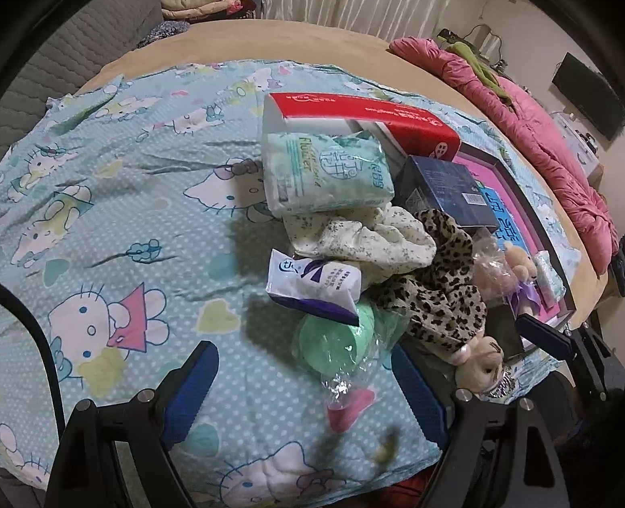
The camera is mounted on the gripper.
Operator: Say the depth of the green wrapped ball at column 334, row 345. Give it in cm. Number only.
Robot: 12.2
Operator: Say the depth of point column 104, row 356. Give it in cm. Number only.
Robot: 11.0
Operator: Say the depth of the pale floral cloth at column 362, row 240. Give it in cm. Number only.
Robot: 12.5
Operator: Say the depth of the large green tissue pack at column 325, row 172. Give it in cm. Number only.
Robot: 13.1
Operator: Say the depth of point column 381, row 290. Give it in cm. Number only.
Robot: 16.0
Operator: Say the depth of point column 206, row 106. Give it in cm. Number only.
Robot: 28.2
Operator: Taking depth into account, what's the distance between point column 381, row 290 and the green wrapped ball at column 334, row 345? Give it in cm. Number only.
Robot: 5.7
